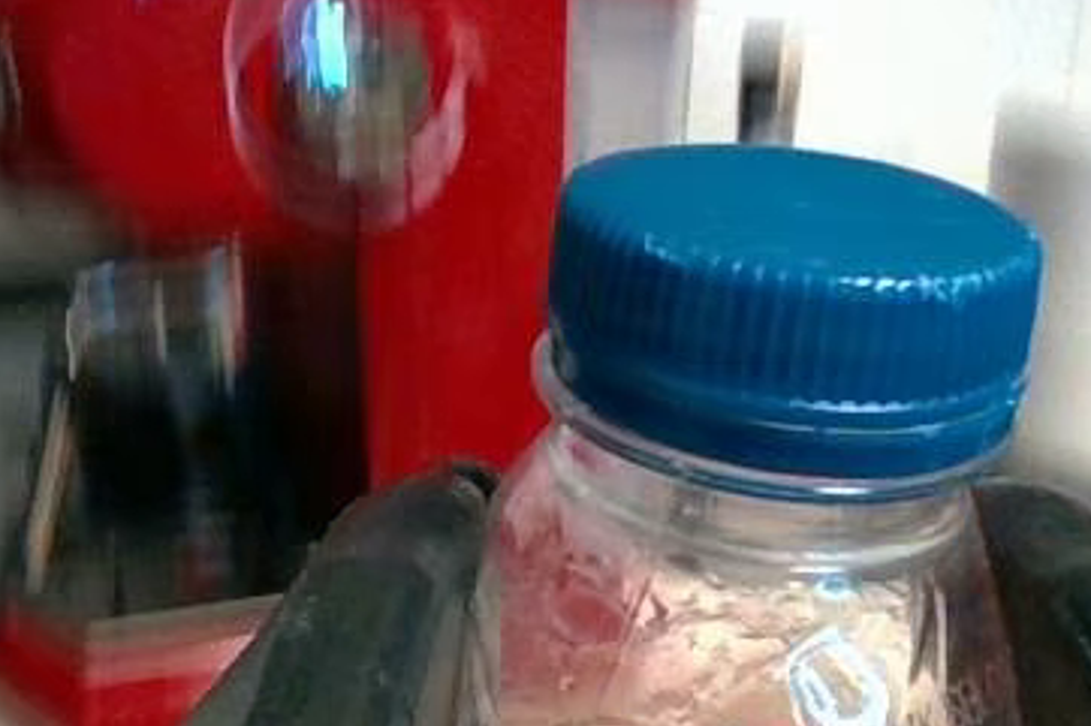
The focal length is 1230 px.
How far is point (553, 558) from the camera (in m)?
0.084
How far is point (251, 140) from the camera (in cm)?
36.5
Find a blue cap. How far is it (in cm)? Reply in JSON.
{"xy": [800, 311], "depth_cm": 6.7}
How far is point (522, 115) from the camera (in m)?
0.401
